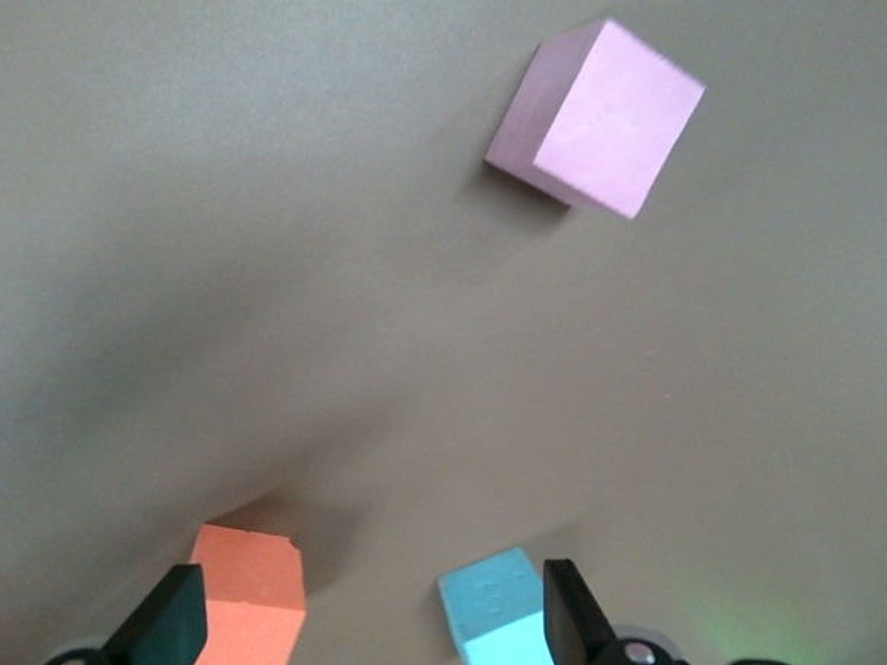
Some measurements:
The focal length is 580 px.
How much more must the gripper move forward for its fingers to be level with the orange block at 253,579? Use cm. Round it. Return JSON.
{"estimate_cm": 13}
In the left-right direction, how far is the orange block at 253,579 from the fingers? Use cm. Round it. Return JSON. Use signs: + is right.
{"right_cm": -7}
